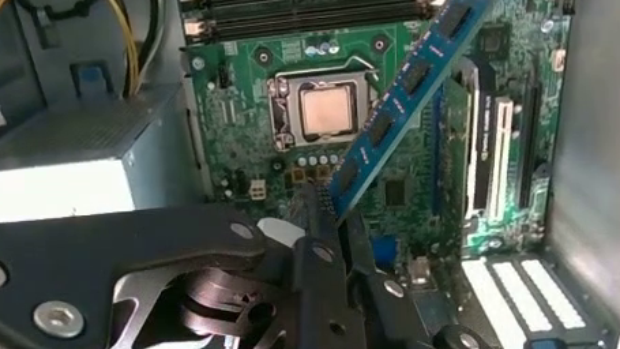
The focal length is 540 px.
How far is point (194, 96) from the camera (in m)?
0.368
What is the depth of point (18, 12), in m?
0.348
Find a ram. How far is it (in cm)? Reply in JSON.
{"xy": [413, 74], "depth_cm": 15.9}
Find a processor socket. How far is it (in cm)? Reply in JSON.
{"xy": [322, 111], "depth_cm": 36.1}
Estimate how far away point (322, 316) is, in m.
0.099
